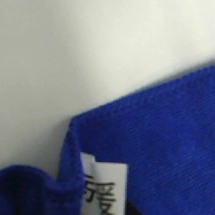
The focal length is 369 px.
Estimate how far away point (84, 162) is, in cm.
10.9
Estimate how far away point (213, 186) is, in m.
0.130
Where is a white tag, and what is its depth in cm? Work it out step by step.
Position in the image: (104, 205)
Endpoints: (82, 204), (125, 205)
Apparent size = sqrt((125 - 82)^2 + (205 - 204)^2) = 43 px
Real size: about 1.2 cm
Distance from the camera = focal length * real size / apparent size = 369 * 1.2 / 43 = 10.3 cm
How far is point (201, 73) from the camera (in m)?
0.122
